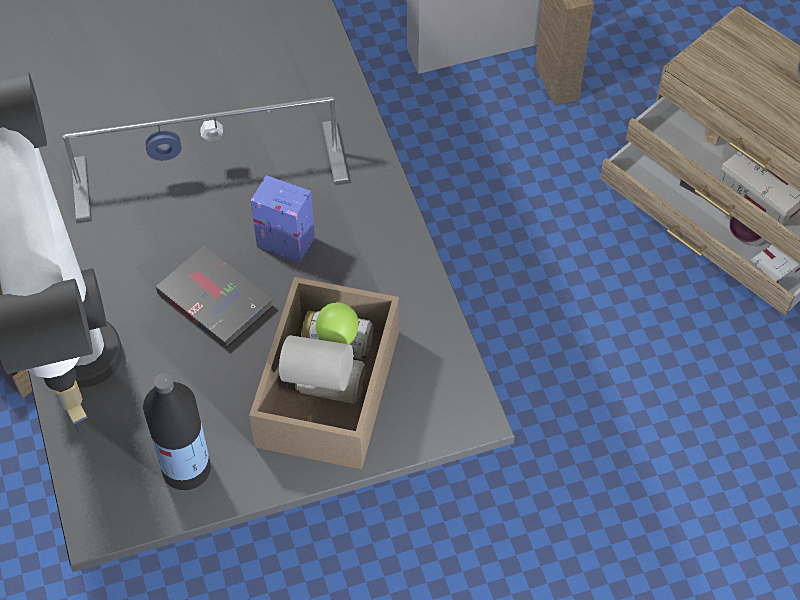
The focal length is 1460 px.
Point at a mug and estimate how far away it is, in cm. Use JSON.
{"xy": [316, 362], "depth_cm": 255.9}
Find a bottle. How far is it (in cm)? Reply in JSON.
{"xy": [177, 433], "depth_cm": 242.9}
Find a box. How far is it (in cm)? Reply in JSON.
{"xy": [283, 218], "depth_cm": 277.0}
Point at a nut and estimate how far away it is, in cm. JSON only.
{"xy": [211, 130], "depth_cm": 289.6}
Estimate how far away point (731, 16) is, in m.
3.861
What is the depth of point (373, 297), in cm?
268.7
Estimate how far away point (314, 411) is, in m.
2.688
